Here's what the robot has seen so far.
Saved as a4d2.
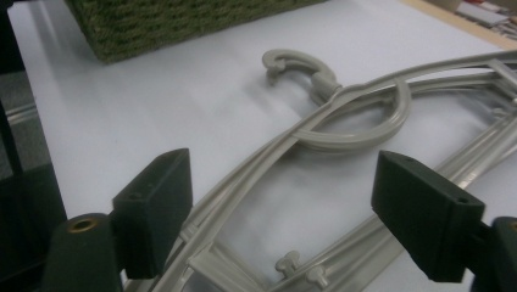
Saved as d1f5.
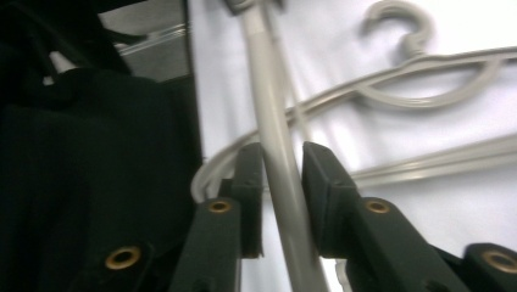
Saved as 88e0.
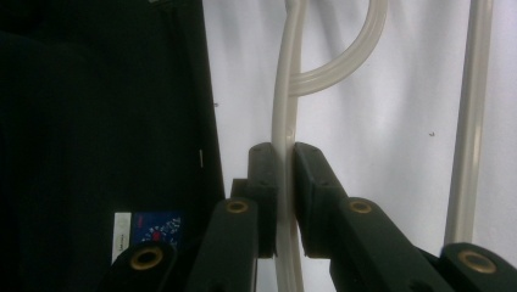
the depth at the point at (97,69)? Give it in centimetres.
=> 25.8 cm
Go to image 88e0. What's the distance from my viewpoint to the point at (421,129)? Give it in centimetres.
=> 16.6 cm
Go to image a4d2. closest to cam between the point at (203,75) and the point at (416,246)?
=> The point at (416,246)
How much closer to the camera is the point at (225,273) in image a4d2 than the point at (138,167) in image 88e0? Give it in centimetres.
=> 9.5 cm
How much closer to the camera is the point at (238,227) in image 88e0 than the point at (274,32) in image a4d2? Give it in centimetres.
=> 27.6 cm
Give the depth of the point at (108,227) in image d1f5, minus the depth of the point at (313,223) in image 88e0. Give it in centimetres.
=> 19.5 cm
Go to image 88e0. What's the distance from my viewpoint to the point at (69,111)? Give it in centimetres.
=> 23.4 cm
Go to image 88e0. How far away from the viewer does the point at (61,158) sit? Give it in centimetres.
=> 22.1 cm
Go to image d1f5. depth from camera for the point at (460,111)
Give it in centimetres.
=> 23.0 cm
